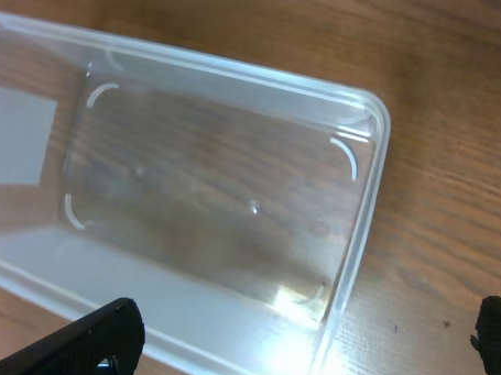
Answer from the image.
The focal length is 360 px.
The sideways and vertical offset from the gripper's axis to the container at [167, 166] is 12.7 centimetres to the left and 4.1 centimetres down.
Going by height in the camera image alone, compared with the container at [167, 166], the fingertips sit lower.
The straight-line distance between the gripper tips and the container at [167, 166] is 27.4 centimetres.
